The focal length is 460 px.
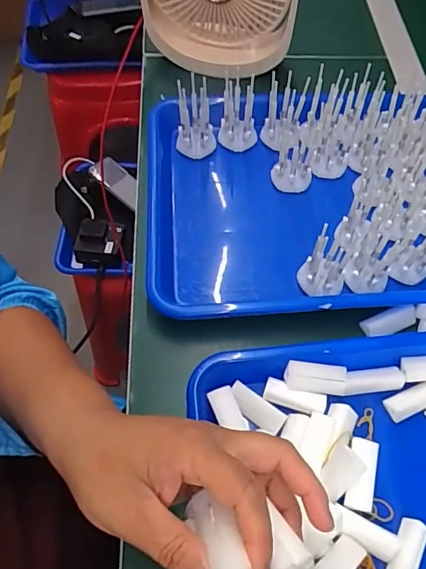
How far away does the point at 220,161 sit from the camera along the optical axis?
464 mm

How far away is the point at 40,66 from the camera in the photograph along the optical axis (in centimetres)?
89.1

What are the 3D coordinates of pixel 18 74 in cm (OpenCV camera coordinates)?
(-61.5, -66.9, 151.6)

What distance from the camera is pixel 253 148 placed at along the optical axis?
1.516 ft

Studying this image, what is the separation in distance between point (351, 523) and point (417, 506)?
2.25 inches

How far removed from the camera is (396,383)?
333 mm

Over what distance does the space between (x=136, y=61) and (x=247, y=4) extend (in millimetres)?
469

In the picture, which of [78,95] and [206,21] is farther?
[78,95]

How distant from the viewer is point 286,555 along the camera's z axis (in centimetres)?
21.3

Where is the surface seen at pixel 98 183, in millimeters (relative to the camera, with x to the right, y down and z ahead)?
(-198, -178, 823)

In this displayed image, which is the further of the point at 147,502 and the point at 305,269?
the point at 305,269

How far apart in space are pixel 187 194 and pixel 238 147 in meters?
0.08

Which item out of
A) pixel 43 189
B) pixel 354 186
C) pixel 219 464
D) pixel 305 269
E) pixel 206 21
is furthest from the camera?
pixel 43 189

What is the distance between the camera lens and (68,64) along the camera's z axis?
0.89 m

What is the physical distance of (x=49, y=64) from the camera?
886 mm

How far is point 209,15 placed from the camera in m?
0.49

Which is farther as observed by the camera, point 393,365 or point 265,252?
point 265,252

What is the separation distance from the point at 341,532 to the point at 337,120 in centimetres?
36.7

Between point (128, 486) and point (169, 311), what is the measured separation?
15.3cm

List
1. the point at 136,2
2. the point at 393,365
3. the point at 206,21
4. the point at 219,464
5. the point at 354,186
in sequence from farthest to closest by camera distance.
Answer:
1. the point at 136,2
2. the point at 206,21
3. the point at 354,186
4. the point at 393,365
5. the point at 219,464

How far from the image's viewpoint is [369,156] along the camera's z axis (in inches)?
17.17

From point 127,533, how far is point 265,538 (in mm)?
67

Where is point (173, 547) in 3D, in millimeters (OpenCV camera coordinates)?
(-18, 123, 214)
